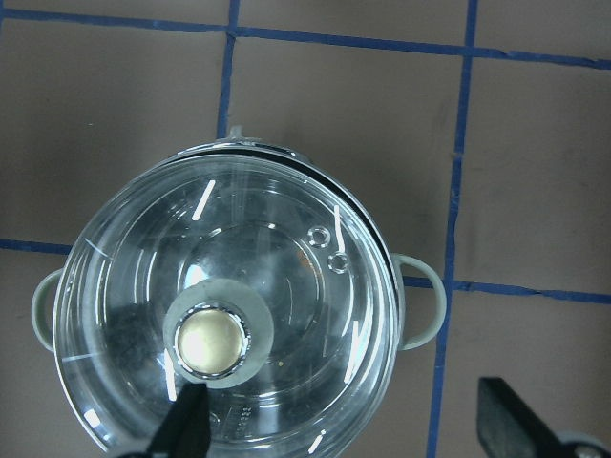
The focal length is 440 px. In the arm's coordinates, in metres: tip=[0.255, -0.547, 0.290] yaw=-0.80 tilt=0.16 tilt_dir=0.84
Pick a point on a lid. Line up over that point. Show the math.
Lid: pixel (204, 271)
Where the gripper would land: (325, 307)
Error right in the image ≈ -0.107 m
Error up in the image ≈ 0.034 m
Image right, in the arm's axes = (cos(yaw), sin(yaw)) = (cos(-0.80), sin(-0.80)) = (0.697, -0.717)
Image up, in the arm's axes = (-sin(yaw), cos(yaw)) = (0.717, 0.697)
Move = error right * image right + error up * image up = -0.107 * (0.697, -0.717) + 0.034 * (0.717, 0.697) = (-0.050, 0.100) m
Target = tip + move = (0.255, -0.547) + (-0.050, 0.100) = (0.205, -0.447) m
Length of the move = sqrt((-0.050)^2 + 0.100^2) = 0.112 m
Already lined up (within 0.02 m)? 0.112 >= 0.02, so no
